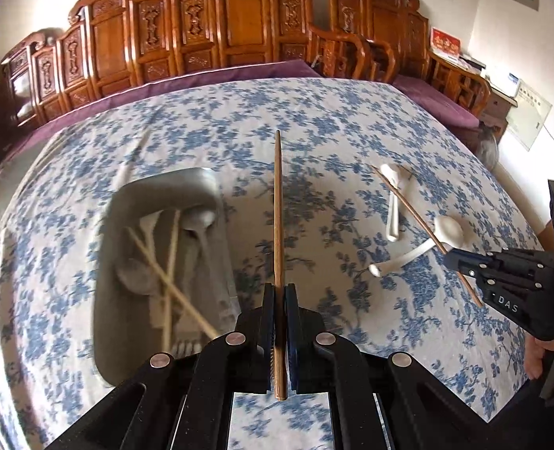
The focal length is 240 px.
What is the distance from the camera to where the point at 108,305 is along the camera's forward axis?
0.167 m

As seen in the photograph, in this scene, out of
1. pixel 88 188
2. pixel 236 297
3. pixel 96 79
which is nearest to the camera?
pixel 236 297

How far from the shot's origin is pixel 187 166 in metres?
0.333

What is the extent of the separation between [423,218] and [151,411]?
0.338 m

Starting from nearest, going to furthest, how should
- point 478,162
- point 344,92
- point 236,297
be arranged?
point 236,297 → point 478,162 → point 344,92

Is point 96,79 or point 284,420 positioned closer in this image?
point 284,420

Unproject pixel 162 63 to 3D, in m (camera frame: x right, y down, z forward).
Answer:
(-0.573, -0.809, 0.923)

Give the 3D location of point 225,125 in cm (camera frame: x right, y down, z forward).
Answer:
(-9.4, -18.1, 40.8)

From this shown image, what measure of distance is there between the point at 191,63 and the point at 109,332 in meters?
1.247

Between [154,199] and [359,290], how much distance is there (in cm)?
24.4

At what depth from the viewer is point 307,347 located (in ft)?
0.246

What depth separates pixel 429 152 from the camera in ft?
1.275

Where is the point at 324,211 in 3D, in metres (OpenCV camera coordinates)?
(0.056, -0.016, 0.285)

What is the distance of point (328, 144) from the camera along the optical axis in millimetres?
375

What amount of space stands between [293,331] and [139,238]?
0.218m

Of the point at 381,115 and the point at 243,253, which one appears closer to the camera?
the point at 243,253

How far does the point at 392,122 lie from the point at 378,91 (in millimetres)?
202

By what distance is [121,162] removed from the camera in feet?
1.137

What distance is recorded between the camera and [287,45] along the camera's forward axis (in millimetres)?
1000

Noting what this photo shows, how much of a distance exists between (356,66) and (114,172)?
0.783m

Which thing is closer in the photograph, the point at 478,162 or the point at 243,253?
the point at 243,253

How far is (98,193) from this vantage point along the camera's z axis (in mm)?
301

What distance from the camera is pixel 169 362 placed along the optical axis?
6.5cm
